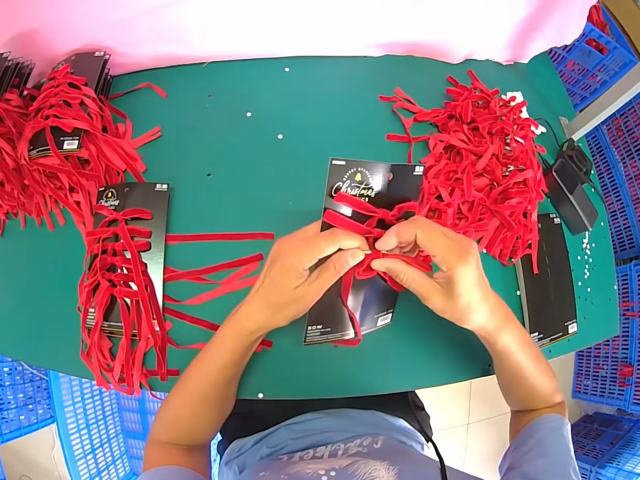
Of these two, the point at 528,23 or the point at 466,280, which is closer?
the point at 466,280

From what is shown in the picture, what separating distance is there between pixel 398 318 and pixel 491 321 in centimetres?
14.1

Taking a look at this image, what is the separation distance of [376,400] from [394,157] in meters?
0.39

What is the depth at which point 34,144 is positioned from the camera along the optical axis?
0.33m

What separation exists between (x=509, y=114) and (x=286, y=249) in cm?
41.2

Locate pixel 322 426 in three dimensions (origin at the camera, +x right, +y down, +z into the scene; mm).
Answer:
(6, 266, 403)

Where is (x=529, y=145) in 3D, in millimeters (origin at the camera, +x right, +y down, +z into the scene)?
(320, -142, 397)

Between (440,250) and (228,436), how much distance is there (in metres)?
0.45

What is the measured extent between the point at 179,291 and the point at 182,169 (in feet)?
0.56

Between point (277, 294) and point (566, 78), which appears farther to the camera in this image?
point (566, 78)

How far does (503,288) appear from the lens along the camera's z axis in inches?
16.39

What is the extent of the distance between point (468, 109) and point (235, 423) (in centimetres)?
62.5

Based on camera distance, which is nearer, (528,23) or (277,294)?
(277,294)

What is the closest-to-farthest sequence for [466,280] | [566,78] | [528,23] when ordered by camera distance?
[466,280], [528,23], [566,78]

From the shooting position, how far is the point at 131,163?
40.3 cm

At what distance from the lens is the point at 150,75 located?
0.45m

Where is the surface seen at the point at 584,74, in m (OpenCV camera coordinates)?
(0.850, -0.519, 0.651)

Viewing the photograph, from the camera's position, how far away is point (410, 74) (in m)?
0.49

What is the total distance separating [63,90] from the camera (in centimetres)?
32.8

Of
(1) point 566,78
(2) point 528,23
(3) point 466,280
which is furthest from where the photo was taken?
(1) point 566,78

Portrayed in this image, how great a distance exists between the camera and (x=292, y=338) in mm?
376

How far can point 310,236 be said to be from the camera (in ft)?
0.94

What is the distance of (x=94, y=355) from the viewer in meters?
0.34
